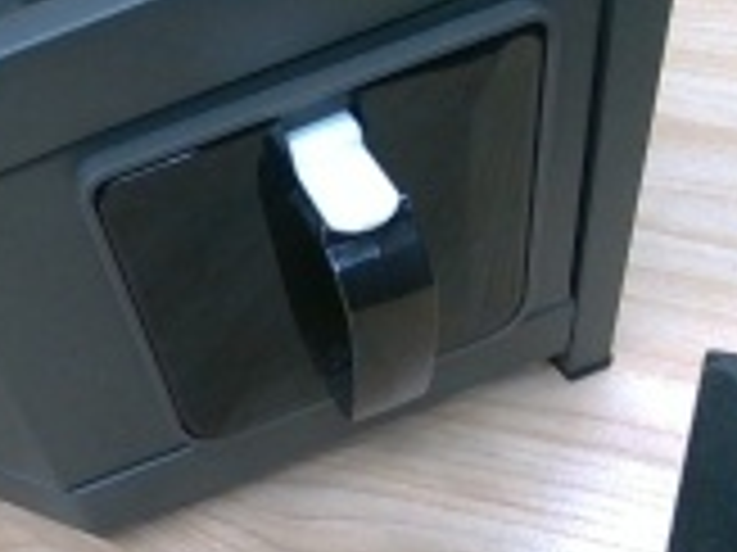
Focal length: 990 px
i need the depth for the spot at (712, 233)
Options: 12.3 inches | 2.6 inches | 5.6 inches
12.3 inches
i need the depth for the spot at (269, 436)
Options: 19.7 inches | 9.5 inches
9.5 inches
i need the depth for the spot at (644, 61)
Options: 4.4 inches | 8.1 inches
8.1 inches
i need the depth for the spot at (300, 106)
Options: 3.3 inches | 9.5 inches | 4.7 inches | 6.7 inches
6.7 inches
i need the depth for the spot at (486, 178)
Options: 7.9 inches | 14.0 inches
7.9 inches
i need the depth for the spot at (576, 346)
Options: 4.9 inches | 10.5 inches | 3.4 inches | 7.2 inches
10.5 inches
